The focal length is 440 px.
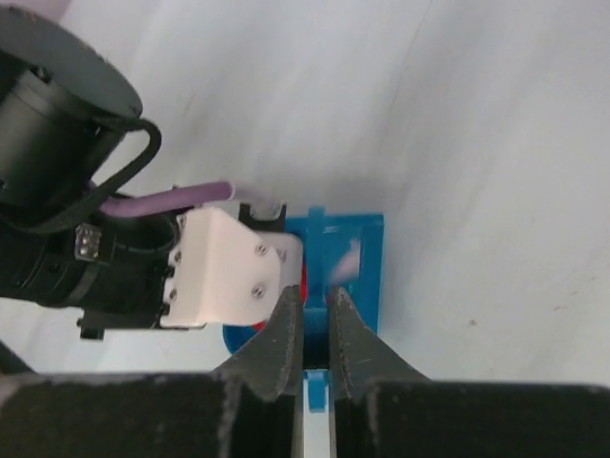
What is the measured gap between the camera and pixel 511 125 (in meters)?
0.34

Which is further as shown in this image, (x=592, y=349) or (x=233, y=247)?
(x=592, y=349)

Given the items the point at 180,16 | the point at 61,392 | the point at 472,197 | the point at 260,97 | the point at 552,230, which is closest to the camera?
the point at 61,392

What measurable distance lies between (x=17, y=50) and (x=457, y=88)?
0.31m

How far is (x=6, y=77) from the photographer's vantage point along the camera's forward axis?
14.6 centimetres

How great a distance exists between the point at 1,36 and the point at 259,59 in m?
0.32

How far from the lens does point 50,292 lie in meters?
0.20

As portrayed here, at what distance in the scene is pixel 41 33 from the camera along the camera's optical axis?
16.5cm

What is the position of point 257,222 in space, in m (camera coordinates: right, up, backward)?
(-0.023, 0.004, -0.215)

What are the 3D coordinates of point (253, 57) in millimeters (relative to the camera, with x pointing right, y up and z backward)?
(-51, 169, -443)

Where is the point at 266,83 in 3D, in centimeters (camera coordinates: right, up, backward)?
(-3.8, 13.9, -43.0)

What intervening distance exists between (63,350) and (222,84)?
0.31m

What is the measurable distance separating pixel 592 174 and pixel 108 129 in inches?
12.21

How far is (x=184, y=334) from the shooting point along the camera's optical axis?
404 millimetres

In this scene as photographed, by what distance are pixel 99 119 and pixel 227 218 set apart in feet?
0.22

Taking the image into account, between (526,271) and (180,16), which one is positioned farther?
(180,16)

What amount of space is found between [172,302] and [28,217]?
7.4 centimetres

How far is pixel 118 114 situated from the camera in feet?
0.55

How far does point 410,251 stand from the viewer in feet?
1.12

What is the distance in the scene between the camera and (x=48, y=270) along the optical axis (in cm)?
19.8

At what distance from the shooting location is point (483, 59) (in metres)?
0.36

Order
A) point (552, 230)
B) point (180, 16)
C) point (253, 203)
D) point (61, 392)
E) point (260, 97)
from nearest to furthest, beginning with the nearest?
point (61, 392), point (253, 203), point (552, 230), point (260, 97), point (180, 16)

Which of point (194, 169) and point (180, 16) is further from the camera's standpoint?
point (180, 16)
